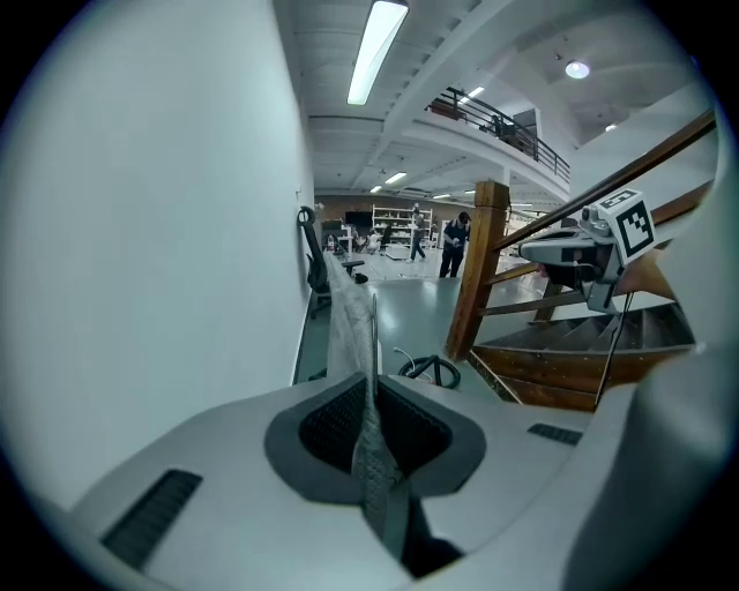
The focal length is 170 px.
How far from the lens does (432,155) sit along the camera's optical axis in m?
3.06

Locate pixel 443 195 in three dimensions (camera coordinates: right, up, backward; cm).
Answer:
(202.5, 267.3, -420.2)

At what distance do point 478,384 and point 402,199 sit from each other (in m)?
4.89

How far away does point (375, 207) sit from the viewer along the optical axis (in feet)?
15.19

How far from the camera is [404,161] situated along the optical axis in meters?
3.51

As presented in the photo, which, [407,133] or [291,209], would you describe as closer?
[291,209]

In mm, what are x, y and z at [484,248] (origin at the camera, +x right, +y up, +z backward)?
(679, 264, -912)

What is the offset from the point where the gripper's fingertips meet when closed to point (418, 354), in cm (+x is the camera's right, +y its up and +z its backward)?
(40.3, -47.0, -128.9)

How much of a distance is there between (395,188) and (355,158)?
1.34 meters

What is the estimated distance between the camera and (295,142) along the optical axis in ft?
3.99

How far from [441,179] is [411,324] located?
4.10 meters

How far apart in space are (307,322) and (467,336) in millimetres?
1512

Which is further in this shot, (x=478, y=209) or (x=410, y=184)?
(x=410, y=184)

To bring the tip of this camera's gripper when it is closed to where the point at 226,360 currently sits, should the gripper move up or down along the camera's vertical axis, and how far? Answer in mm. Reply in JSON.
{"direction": "down", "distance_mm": 138}

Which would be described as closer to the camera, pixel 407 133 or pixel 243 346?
pixel 243 346

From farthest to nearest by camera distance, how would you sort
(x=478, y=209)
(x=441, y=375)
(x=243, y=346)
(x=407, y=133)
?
(x=407, y=133) → (x=441, y=375) → (x=478, y=209) → (x=243, y=346)

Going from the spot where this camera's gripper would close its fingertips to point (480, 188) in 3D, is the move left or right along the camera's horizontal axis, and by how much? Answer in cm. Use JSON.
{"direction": "right", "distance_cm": 64.7}

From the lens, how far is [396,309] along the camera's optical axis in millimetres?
2118

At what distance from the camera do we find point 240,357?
47.0 cm

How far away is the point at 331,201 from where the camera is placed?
4.52 meters

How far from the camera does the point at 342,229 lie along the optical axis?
4.72m

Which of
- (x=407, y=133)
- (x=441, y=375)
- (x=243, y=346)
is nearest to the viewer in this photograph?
(x=243, y=346)

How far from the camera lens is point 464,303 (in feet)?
3.71

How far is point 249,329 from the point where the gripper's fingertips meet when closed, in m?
0.64

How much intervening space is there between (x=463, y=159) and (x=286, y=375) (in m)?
4.68

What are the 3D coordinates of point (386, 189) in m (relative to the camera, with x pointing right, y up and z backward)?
(0.454, 2.864, -4.407)

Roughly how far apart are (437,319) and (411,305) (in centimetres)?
41.0
